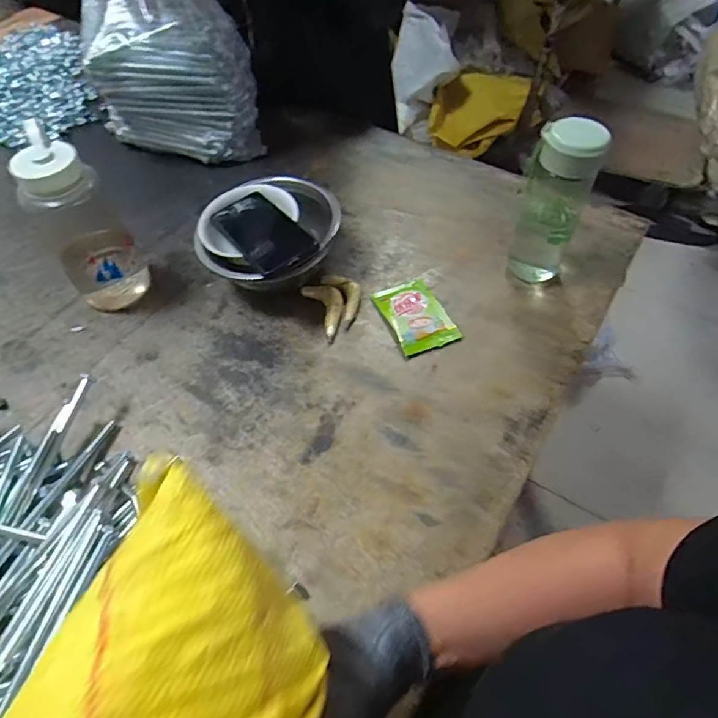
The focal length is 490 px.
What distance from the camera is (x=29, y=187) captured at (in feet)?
1.710

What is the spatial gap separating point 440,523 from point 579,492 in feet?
2.874

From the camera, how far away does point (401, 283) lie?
67.7cm

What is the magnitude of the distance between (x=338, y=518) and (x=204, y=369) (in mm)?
250

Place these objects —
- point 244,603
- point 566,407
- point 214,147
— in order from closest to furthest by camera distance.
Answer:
point 244,603 < point 214,147 < point 566,407

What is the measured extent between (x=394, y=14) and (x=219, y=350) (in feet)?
5.330

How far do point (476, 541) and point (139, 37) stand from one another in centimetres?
78.5

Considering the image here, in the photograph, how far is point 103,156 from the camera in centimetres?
83.8

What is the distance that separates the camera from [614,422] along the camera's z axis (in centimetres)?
133.0

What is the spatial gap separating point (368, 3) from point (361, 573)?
0.937 meters

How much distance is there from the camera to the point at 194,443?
0.548 metres

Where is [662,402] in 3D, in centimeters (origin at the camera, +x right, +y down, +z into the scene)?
(89.0, 12.8, 145.1)

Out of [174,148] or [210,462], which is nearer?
[210,462]

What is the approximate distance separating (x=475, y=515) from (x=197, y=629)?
1.107 ft

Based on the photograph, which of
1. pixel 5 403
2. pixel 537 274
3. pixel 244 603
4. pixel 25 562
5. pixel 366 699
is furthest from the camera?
pixel 537 274

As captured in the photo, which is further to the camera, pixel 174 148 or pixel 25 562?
pixel 174 148

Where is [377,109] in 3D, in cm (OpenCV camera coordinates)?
(3.8, -50.5, 99.8)

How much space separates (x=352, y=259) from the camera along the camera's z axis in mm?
714

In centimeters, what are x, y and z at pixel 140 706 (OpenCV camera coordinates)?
(-8.5, 13.6, 19.3)

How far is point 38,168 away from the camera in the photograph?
1.688ft

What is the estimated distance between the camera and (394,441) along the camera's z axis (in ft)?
1.775

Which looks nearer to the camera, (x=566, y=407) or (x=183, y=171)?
(x=183, y=171)

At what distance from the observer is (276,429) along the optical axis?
21.77 inches
